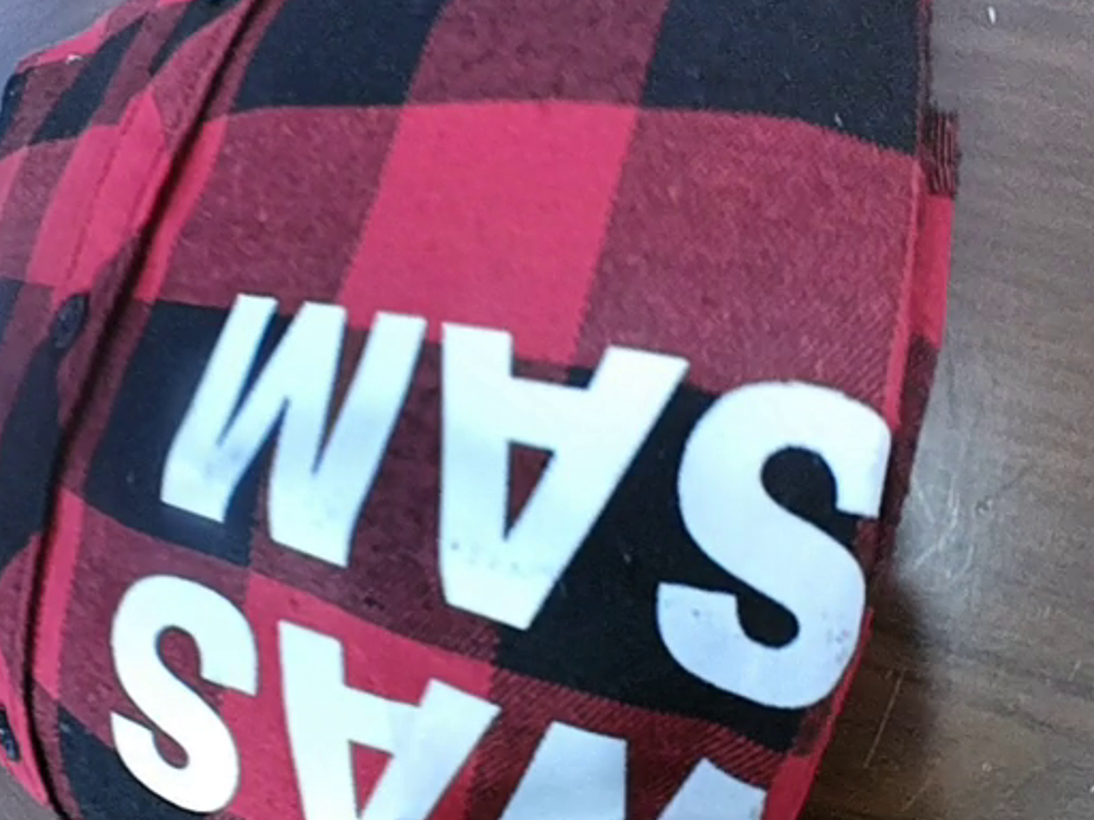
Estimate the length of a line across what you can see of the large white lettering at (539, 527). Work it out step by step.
Actual size ≈ 3.0 cm
Edges: (525, 629), (559, 386)
Size in pixels = sqrt((559 - 525)^2 + (629 - 386)^2) = 245 px
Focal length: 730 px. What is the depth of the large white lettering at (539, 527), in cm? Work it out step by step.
Depth = focal length * actual size / size in pixels = 730 * 3.0 / 245 = 8.9 cm
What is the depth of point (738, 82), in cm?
8.5
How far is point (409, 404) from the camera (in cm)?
9.5
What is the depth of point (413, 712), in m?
0.09
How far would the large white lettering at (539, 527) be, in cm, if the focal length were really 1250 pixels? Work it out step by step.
Depth = focal length * actual size / size in pixels = 1250 * 3.0 / 245 = 15.3 cm
